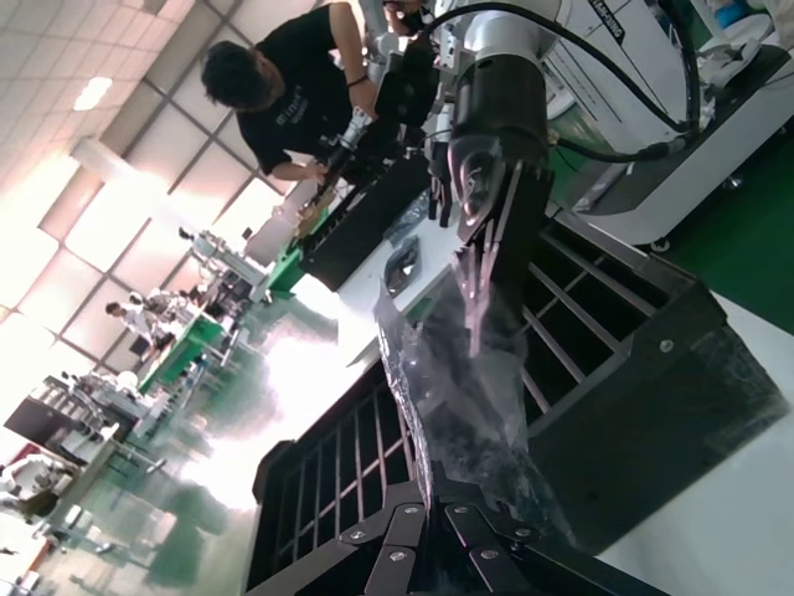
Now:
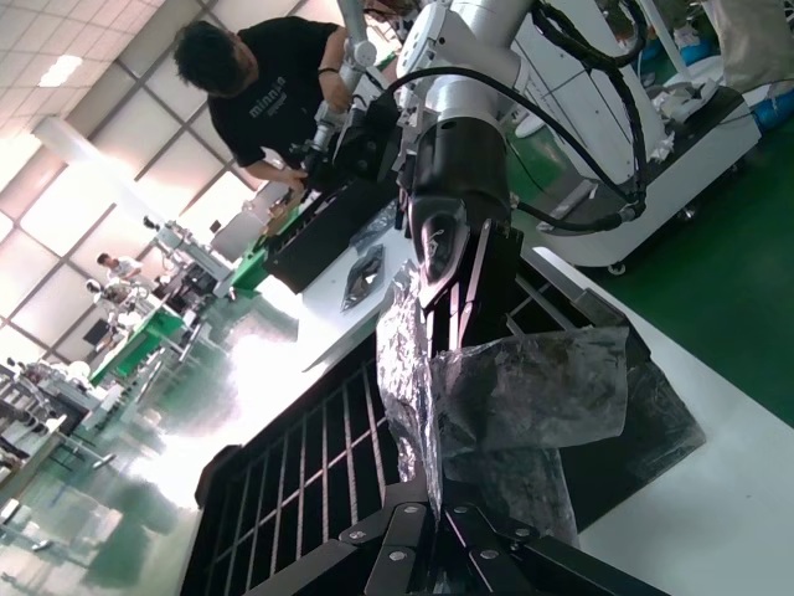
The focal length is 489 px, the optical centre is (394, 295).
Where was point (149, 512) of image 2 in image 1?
[201, 514]
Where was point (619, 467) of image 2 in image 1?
[696, 440]
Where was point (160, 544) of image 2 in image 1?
[214, 544]
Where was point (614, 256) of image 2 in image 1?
[657, 232]
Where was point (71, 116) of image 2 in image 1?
[105, 136]
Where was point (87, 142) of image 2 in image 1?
[121, 160]
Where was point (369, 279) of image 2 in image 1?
[406, 271]
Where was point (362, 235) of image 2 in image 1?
[396, 228]
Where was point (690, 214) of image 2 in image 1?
[736, 182]
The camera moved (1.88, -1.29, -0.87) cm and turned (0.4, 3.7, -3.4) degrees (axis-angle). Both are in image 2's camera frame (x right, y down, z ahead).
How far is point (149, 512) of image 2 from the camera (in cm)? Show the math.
Same point in image 1: (201, 514)
Lens distortion: small
Corrected for the turn = (201, 514) rotated by (-0.4, -3.7, 3.4) degrees = (149, 511)
Disparity in y = 511 - 512 = -1 px, too small to triangulate
Depth by eye ≈ 330.3 cm
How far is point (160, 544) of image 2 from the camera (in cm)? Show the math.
Same point in image 1: (214, 544)
Lens distortion: small
Corrected for the turn = (214, 544) rotated by (-0.4, -3.7, 3.4) degrees = (161, 543)
Disparity in x = 161 - 160 = 1 px, too small to triangulate
Depth by eye ≈ 285.3 cm
